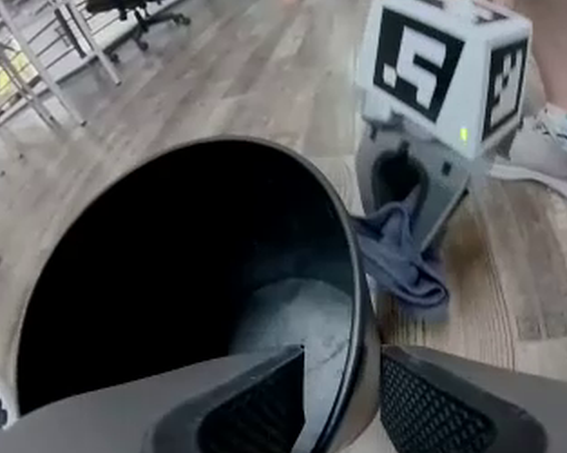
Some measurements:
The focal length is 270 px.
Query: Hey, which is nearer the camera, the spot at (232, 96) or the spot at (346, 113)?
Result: The spot at (346, 113).
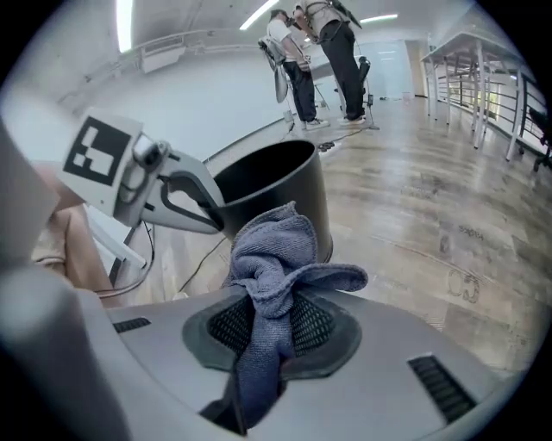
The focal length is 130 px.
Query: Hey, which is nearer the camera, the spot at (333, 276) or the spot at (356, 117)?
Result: The spot at (333, 276).
